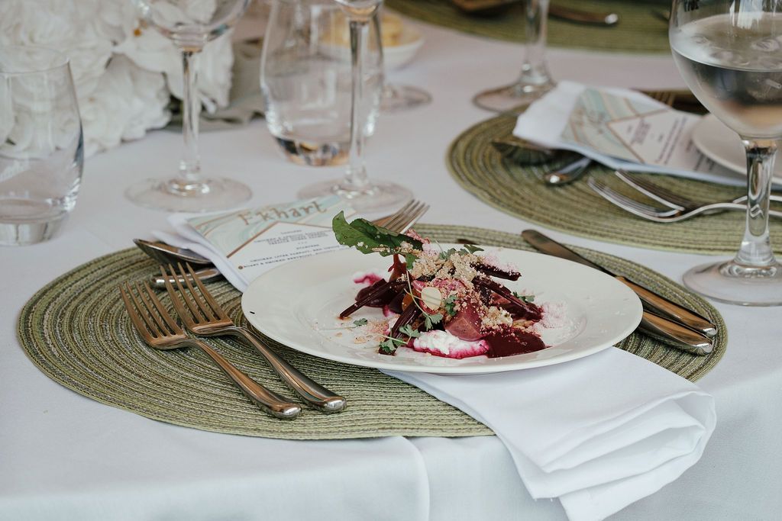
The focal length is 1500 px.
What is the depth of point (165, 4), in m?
1.048
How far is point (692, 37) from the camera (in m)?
0.860
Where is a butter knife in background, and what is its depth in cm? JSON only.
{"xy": [641, 291], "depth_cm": 87.4}
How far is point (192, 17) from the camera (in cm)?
106.2
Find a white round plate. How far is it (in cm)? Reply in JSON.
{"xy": [332, 289], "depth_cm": 84.1}
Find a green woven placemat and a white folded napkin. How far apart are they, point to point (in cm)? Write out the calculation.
Green woven placemat: pixel (210, 400), depth ~ 75.2 cm
White folded napkin: pixel (622, 130), depth ~ 119.4 cm
Difference in the image plane ~ 32.7 cm
Depth difference = 119.4 - 75.2 = 44.2 cm
Distance = sqrt(difference in the image plane**2 + depth difference**2) = sqrt(32.7**2 + 44.2**2) = 55.0 cm
